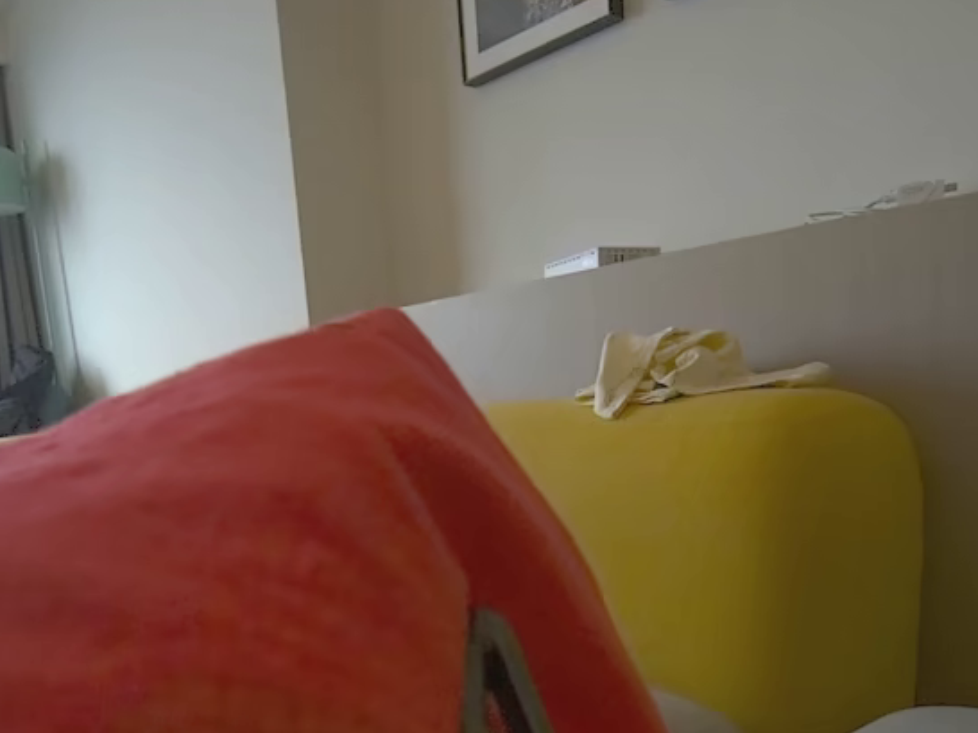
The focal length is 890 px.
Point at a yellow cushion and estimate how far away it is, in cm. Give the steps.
Position in the image: (738, 499)
Edge pixels: (702, 398), (718, 710)
Size in pixels = √((718 - 702)² + (710 - 398)²) = 312 px
Real size ≈ 32.5 cm
Distance from the camera = focal length × real size / size in pixels = 890 × 32.5 / 312 = 92.7 cm
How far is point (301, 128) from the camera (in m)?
1.931
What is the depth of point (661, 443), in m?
0.967
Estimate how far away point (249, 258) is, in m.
2.091
